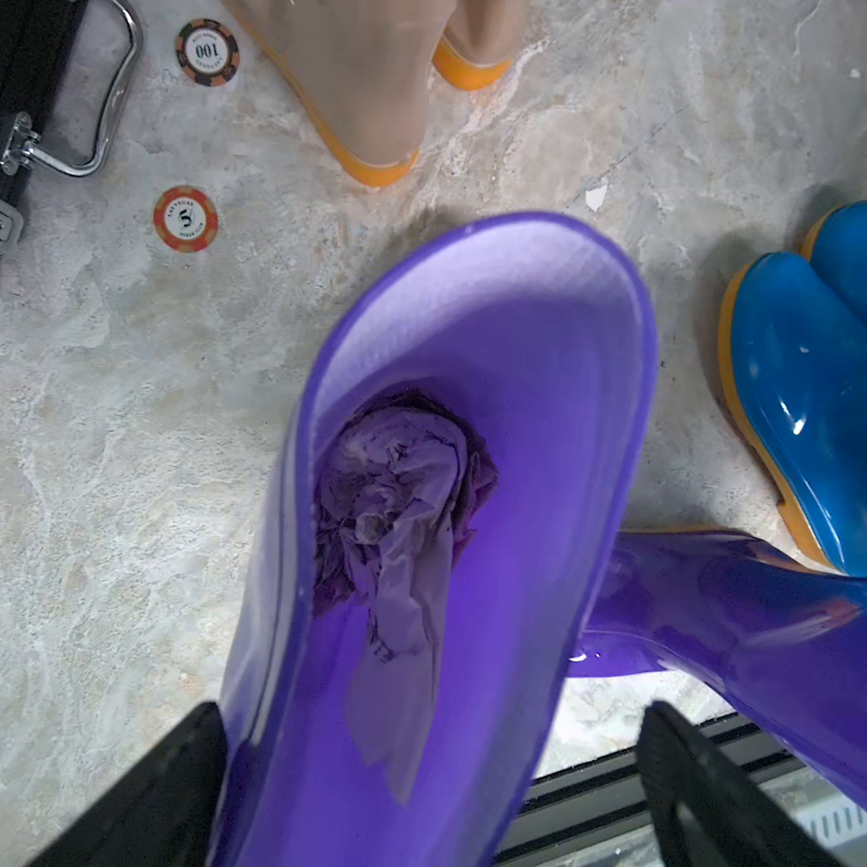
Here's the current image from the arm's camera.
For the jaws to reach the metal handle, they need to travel 24.3 cm left, 10.2 cm up and 27.0 cm forward.
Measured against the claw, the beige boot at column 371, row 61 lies left.
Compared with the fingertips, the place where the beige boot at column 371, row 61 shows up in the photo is higher.
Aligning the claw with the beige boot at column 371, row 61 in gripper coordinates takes 2.9 cm left and 13.6 cm up.
